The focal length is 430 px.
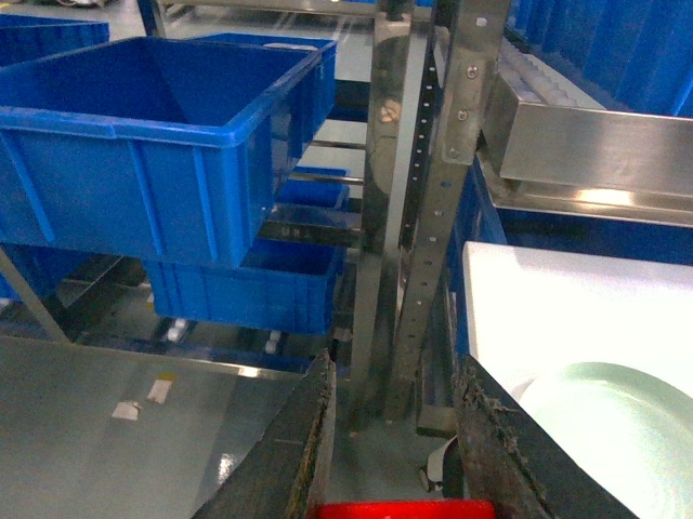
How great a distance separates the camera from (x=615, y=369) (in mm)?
365

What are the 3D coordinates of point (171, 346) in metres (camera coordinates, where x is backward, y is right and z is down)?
(-0.942, -0.401, 0.174)

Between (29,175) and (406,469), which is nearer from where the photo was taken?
(29,175)

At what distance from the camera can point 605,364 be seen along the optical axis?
36.6 centimetres

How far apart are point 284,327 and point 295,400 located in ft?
3.015

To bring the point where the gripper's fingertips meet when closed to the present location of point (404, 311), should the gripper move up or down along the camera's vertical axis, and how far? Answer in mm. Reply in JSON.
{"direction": "down", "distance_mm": 58}

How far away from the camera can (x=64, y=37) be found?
1026 millimetres

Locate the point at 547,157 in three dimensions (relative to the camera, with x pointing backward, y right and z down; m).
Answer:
(-0.383, 0.173, -0.099)

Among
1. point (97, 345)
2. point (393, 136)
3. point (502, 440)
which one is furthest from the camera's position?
point (97, 345)

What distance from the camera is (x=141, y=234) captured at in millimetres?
486

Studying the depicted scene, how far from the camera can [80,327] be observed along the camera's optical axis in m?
0.961

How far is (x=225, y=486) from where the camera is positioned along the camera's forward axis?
6.2cm

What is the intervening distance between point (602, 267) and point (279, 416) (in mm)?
508

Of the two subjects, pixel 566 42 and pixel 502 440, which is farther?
pixel 566 42

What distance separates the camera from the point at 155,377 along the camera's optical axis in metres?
1.179

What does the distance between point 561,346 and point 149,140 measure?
0.435 metres

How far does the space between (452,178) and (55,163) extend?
45.6 cm

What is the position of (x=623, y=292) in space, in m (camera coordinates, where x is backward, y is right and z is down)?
(-0.463, 0.291, 0.027)

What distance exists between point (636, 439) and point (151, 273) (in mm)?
896

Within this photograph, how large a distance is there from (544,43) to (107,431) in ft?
4.092

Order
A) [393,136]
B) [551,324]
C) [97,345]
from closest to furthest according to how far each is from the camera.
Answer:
[551,324]
[393,136]
[97,345]

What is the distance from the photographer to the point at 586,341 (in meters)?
0.414

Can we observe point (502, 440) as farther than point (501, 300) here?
No

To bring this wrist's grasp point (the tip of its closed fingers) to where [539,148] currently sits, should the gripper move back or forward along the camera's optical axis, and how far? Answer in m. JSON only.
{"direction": "forward", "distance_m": 0.278}

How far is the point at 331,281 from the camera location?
929 mm

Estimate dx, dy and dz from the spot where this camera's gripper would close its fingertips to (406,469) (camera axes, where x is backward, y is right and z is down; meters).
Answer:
(-0.918, 0.115, 0.460)

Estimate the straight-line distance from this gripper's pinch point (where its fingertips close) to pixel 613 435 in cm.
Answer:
33.2
